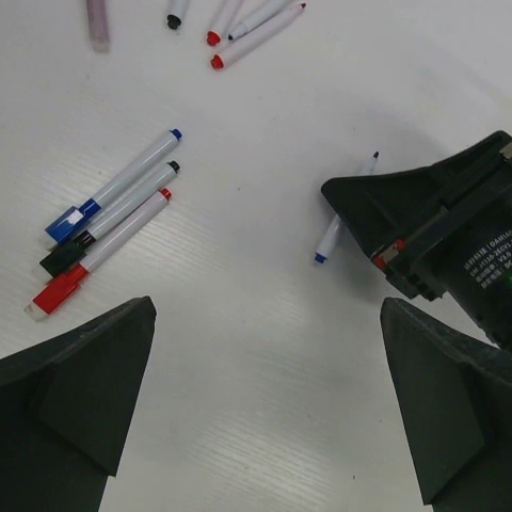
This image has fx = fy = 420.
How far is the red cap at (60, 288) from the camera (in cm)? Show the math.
Actual size: about 3.3 cm
Endpoints: (41, 308), (82, 267)
Apparent size = sqrt((82 - 41)^2 + (308 - 267)^2) = 58 px
Distance = focal length * actual size / apparent size = 420 * 3.3 / 58 = 23.9 cm
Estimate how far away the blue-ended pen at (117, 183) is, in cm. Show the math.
Actual size: about 11.1 cm
Endpoints: (43, 244), (179, 132)
Apparent size = sqrt((179 - 43)^2 + (244 - 132)^2) = 176 px
Distance = focal length * actual size / apparent size = 420 * 11.1 / 176 = 26.5 cm
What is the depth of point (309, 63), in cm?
31.0
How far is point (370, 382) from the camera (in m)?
0.312
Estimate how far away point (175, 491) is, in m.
0.271
